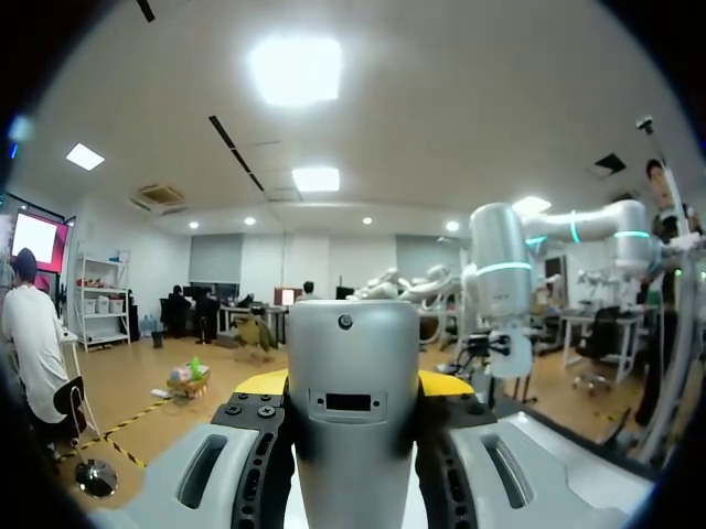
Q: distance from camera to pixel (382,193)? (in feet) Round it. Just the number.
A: 11
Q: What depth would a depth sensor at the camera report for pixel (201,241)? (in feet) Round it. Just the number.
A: 15
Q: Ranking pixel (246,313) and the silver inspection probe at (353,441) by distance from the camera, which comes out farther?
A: pixel (246,313)
